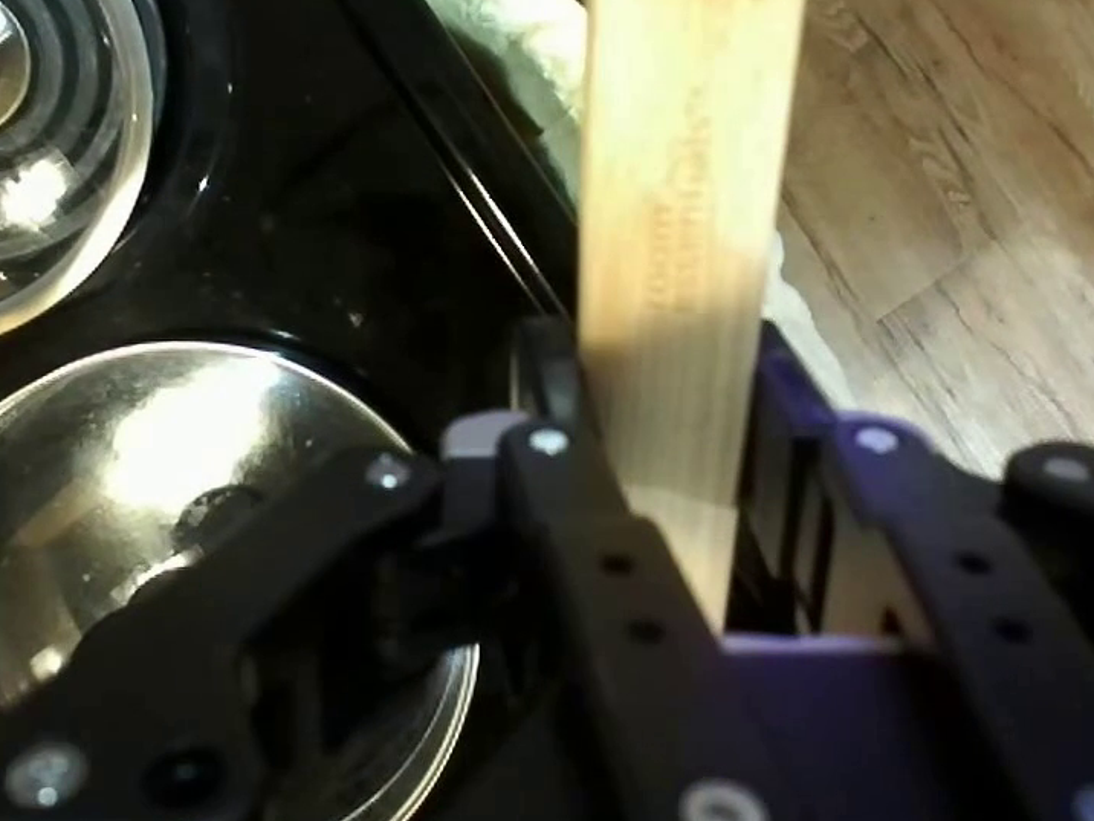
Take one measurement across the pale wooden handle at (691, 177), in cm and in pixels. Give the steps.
Actual size ≈ 2.4 cm
Edges: (584, 170), (779, 183)
Size in the image = √((779 − 584)² + (183 − 170)²) = 195 px
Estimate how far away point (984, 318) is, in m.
1.424
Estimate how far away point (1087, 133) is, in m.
1.416
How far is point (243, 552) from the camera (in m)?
0.107
